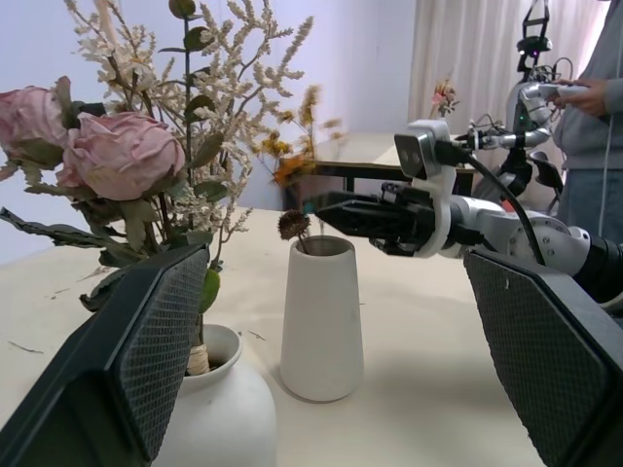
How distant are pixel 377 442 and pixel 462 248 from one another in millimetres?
182

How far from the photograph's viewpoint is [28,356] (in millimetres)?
417

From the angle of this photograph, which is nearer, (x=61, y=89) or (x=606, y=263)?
(x=61, y=89)

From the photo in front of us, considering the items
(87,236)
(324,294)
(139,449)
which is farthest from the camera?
(324,294)

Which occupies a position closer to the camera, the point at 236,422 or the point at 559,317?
the point at 559,317

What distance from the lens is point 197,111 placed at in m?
0.19

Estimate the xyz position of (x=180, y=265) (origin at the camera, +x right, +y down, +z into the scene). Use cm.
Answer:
(-2.8, 0.6, 8.3)

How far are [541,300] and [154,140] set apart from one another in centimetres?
15.4

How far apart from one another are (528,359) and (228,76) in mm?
182

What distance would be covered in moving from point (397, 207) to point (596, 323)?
271mm

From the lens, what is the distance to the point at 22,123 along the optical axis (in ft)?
0.55

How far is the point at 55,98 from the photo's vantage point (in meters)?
0.18

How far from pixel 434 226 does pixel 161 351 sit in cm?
29.4

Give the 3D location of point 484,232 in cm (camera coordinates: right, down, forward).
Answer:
(15.7, -0.3, 34.7)

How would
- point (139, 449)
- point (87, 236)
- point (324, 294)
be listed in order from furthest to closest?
point (324, 294) → point (87, 236) → point (139, 449)

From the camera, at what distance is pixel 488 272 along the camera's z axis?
0.298 feet

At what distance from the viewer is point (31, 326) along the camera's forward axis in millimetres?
471

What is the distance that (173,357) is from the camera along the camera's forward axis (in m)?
0.08

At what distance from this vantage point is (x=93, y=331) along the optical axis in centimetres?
6.2

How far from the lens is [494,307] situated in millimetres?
88

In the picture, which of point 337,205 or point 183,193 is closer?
point 183,193

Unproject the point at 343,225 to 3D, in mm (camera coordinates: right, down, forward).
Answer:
(28, -8, 326)

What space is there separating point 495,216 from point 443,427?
0.615 feet
